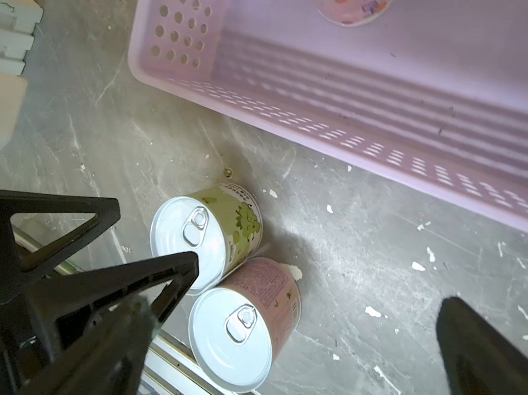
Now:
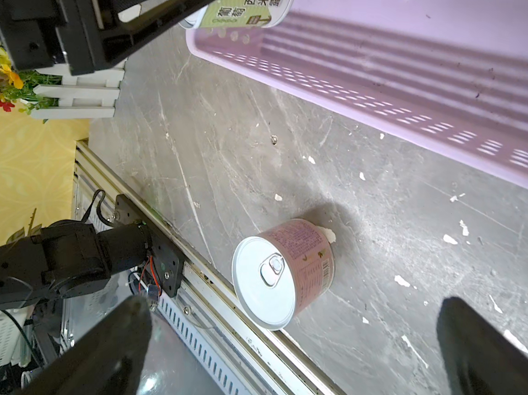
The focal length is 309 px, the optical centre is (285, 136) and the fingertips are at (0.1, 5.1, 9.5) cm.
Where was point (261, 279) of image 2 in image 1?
[227, 336]
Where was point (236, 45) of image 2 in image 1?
[184, 69]
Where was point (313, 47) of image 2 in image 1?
[274, 76]
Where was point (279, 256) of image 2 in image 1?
[250, 307]
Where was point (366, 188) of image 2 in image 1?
[334, 221]
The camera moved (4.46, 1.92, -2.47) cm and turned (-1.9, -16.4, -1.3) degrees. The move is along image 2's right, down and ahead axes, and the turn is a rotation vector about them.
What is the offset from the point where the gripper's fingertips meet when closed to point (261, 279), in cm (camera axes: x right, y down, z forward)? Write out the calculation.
Match in image 1: (227, 336)
Lens distortion: small
Corrected for the turn = (227, 336) rotated by (1.9, 16.4, 1.3) degrees = (312, 319)
Shift in x = 312 - 261 = 51 px
Pixels from centre = 312 - 285 = 27 px
Depth = (focal length * move right - pixels from centre * move ahead) / shift = (309 * 4.46 - 27 * (-2.47)) / 51 = (1378.14 - (-66.69)) / 51 = 1444.83 / 51 = 28.3 cm
Right of the camera ~ -2.3 cm
Down from the camera ~ 12.3 cm
From the fingertips = (right, down, depth) - fingertips = (-2.3, 12.3, 28.3) - (0.1, 5.1, 9.5) = (-2.4, 7.2, 18.8) cm
Would the fingertips close on that exact spot? no
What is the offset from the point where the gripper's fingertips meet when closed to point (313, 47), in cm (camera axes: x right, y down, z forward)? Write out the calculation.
Match in image 1: (274, 76)
Lens distortion: small
Corrected for the turn = (274, 76) rotated by (1.9, 16.4, 1.3) degrees = (366, 64)
Shift in x = 366 - 313 = 53 px
Pixels from centre = 366 - 285 = 81 px
Depth = (focal length * move right - pixels from centre * move ahead) / shift = (309 * 4.46 - 81 * (-2.47)) / 53 = (1378.14 - (-200.07)) / 53 = 1578.21 / 53 = 29.8 cm
Right of the camera ~ 2.7 cm
Down from the camera ~ -8.0 cm
From the fingertips = (right, down, depth) - fingertips = (2.7, -8.0, 29.8) - (0.1, 5.1, 9.5) = (2.6, -13.1, 20.3) cm
Would the fingertips close on that exact spot? no
